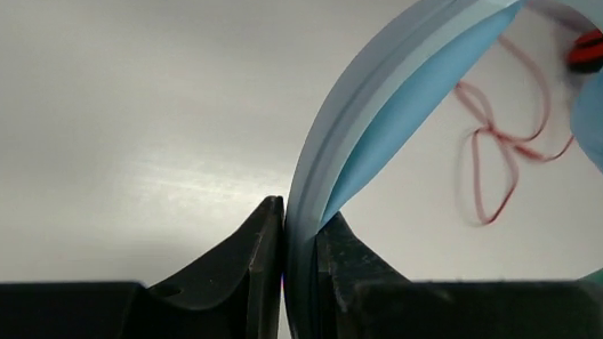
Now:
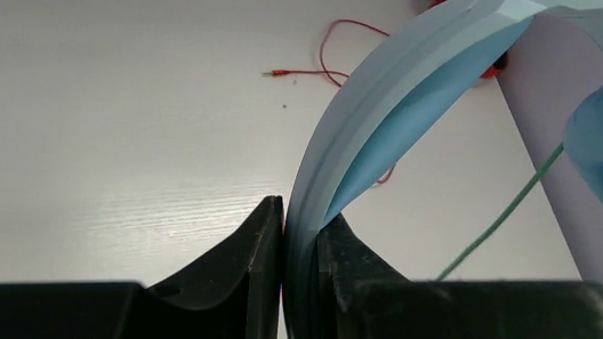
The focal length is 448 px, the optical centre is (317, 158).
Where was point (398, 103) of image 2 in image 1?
moved
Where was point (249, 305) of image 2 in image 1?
on the gripper
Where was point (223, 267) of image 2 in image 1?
on the gripper
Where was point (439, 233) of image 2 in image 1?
hidden
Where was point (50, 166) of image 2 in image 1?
[144, 108]
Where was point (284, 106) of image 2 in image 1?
hidden
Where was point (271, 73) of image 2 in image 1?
hidden
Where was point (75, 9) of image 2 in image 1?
out of view
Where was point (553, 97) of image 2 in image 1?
out of view
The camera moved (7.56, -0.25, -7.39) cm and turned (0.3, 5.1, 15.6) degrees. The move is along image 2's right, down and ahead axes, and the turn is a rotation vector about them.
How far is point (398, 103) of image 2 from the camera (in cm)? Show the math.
Same point in image 1: it moved, so can't triangulate
Depth by eye ≈ 11.0 cm
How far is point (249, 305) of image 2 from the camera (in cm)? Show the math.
Same point in image 1: it moves with the camera, so can't triangulate
Depth by eye ≈ 7.5 cm
